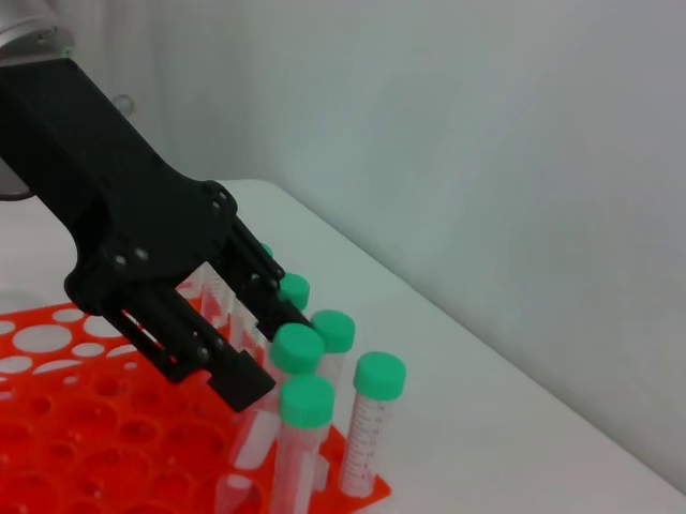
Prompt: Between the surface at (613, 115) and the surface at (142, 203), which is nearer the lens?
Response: surface at (142, 203)

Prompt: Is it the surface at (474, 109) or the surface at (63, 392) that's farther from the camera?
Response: surface at (474, 109)

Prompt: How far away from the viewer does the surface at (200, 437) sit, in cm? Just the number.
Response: 31.7

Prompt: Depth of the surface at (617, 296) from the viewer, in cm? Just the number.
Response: 41.8

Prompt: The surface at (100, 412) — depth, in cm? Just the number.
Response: 31.9

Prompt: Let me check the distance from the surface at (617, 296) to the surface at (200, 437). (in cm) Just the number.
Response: 27.1

